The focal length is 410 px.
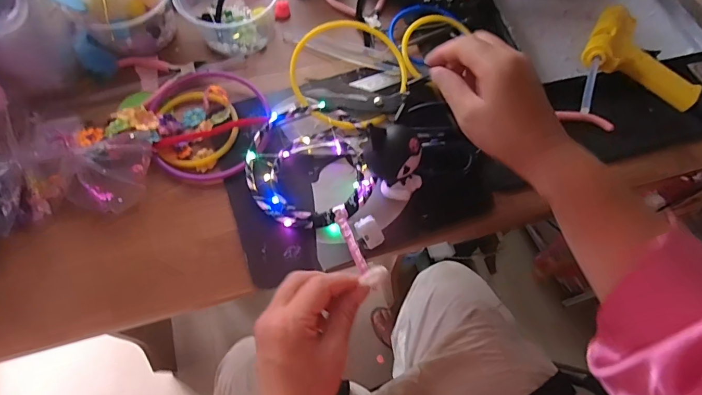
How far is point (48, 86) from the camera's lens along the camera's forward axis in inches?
16.86

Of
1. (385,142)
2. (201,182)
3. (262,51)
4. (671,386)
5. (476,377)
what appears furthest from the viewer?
(476,377)

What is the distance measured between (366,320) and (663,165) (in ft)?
2.442

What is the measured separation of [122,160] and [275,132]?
148 mm

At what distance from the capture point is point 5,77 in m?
0.391

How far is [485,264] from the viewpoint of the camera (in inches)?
39.27

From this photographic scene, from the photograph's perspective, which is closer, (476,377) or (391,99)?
(391,99)

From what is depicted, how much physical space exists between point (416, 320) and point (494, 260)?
0.441 m

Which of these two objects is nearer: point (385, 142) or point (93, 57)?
point (385, 142)

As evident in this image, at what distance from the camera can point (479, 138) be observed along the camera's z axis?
307 mm

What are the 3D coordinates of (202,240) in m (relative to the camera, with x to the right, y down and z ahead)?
(-0.140, 0.040, 0.386)

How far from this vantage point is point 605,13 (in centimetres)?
47.9

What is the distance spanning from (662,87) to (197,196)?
49.7cm

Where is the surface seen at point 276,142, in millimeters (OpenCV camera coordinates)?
(-76, -56, 417)

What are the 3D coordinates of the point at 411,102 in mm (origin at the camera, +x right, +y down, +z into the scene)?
(65, -103, 443)

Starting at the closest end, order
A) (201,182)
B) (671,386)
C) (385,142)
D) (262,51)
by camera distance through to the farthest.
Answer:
1. (671,386)
2. (385,142)
3. (201,182)
4. (262,51)

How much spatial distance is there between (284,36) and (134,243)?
0.945 feet

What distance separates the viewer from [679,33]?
50.8 cm

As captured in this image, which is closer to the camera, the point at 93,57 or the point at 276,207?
the point at 276,207

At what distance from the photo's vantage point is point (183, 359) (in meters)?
0.981

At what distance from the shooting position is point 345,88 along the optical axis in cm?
44.6

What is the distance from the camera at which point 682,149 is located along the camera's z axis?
45.4cm

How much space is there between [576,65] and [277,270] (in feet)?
1.356
